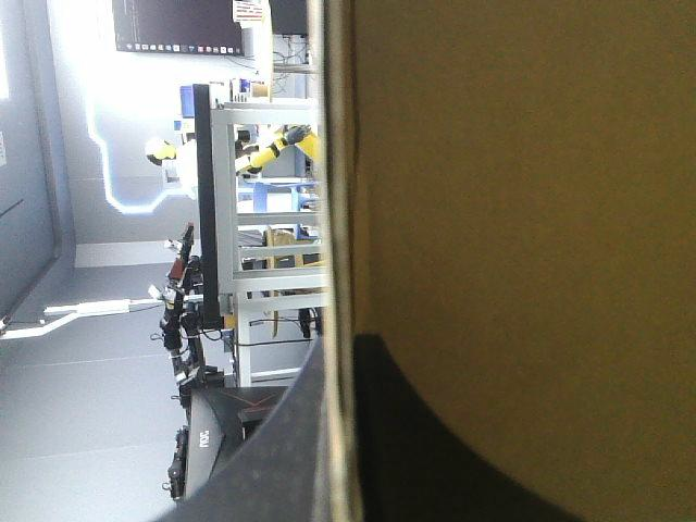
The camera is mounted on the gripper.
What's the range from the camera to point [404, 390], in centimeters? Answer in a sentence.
The depth of point [404, 390] is 9 cm.
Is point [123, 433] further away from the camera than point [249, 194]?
No
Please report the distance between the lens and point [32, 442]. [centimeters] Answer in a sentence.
In camera coordinates, point [32, 442] has a depth of 323 cm.
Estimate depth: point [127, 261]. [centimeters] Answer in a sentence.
The distance from the camera to point [127, 261] is 568 cm.
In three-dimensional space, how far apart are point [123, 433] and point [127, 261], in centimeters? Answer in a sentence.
Taking depth into account, point [123, 433] and point [127, 261] are 277 cm apart.
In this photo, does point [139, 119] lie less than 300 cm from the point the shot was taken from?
No
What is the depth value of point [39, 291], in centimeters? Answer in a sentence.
In camera coordinates, point [39, 291] has a depth of 503 cm.
